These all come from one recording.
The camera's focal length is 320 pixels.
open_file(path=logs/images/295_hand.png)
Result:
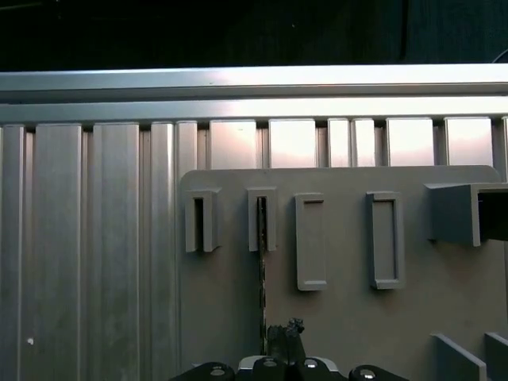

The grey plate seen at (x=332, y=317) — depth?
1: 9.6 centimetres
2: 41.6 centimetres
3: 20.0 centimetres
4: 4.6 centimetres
3
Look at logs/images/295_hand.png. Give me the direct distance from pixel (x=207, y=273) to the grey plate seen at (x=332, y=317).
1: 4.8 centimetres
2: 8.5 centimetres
2
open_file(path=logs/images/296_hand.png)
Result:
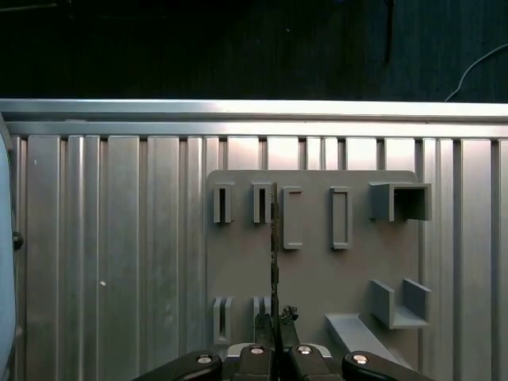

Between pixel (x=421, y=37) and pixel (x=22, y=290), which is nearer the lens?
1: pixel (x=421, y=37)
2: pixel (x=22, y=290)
2
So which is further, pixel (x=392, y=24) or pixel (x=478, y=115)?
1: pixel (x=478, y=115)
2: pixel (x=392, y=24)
2
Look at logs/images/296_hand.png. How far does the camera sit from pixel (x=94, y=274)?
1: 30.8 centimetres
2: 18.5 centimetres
1
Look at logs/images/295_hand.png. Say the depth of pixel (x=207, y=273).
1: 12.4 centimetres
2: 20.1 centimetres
2
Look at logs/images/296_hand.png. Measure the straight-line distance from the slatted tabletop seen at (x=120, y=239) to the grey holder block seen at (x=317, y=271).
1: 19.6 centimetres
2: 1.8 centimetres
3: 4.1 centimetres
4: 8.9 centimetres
1
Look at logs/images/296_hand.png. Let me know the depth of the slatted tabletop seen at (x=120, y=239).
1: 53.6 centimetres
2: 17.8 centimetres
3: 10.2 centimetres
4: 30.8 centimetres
4
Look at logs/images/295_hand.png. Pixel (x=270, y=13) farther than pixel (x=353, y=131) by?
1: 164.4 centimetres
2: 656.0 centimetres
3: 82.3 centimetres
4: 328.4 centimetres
3
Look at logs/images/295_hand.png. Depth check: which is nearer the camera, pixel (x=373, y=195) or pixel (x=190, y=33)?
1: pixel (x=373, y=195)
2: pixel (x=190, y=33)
1
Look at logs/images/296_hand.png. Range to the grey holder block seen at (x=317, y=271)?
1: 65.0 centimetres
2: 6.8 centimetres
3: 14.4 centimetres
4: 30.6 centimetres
4
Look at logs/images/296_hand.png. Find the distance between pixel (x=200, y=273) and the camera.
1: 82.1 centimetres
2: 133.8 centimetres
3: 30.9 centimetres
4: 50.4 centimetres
3
